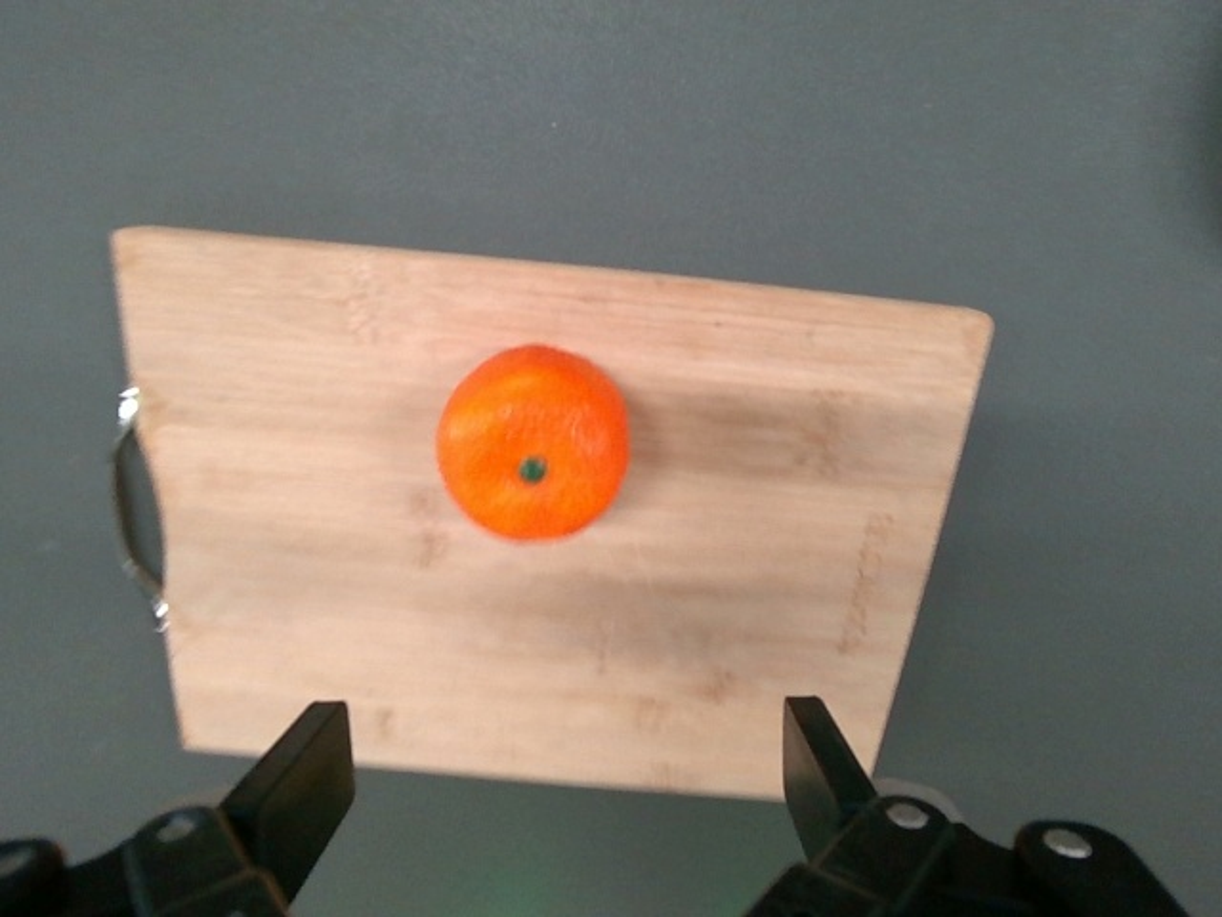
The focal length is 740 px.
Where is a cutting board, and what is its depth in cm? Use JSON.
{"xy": [631, 654], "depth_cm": 33.1}
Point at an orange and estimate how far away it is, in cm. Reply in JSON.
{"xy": [531, 430], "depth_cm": 24.0}
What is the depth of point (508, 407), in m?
0.239
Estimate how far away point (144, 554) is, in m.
0.326
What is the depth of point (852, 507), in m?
0.305
